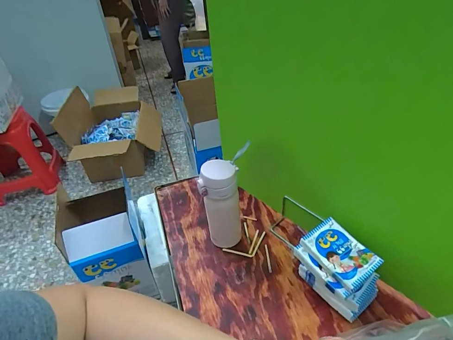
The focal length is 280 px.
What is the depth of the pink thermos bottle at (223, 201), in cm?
56.8
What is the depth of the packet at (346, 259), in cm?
45.7
